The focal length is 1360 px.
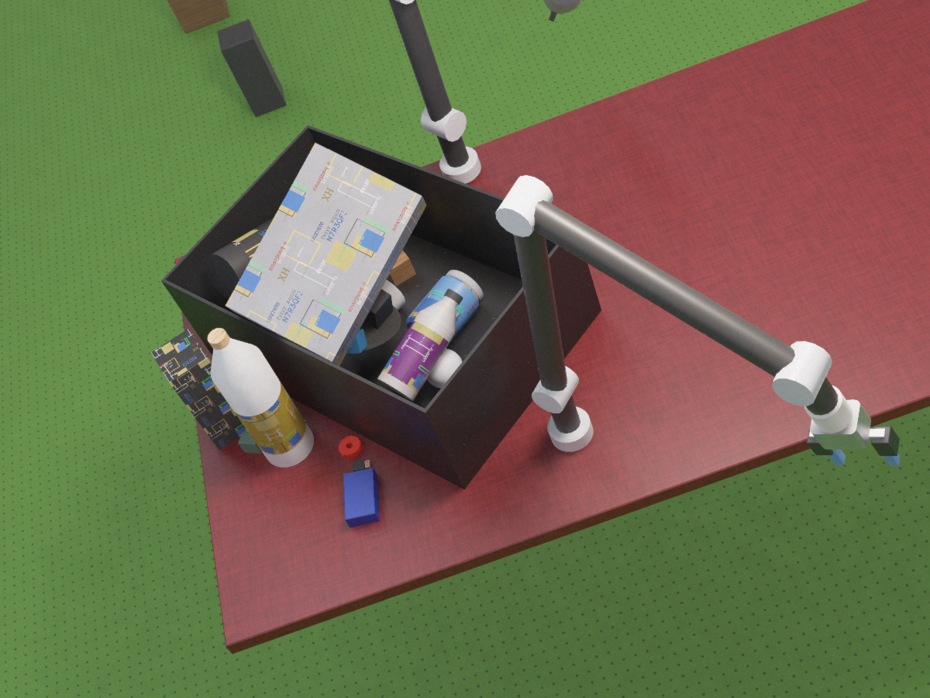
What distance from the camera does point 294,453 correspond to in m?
2.262

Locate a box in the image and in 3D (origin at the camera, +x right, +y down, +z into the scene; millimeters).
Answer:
(198, 388), at (-438, 64, 2230)

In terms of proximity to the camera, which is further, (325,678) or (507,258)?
(325,678)

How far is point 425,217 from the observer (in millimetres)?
2440

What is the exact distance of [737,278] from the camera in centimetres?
227.3

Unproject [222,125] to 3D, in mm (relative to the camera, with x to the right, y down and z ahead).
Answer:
(-772, -713, 4322)

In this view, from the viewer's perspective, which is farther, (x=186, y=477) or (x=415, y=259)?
(x=186, y=477)

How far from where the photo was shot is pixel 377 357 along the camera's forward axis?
2.373 meters

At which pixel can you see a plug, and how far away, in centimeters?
(361, 464), 223.4 centimeters

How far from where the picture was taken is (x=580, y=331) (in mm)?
2275

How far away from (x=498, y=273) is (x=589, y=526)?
21.19 inches

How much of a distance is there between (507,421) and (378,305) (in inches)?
11.56

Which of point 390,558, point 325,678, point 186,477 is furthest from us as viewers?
point 186,477

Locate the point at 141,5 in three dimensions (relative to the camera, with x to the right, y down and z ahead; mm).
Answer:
(-1159, -1231, 4857)

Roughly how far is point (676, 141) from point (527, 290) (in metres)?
0.790

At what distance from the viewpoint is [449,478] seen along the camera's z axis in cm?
216.3

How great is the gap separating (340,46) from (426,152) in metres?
0.645

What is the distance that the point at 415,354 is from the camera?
2185 millimetres

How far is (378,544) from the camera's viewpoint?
2.144 m
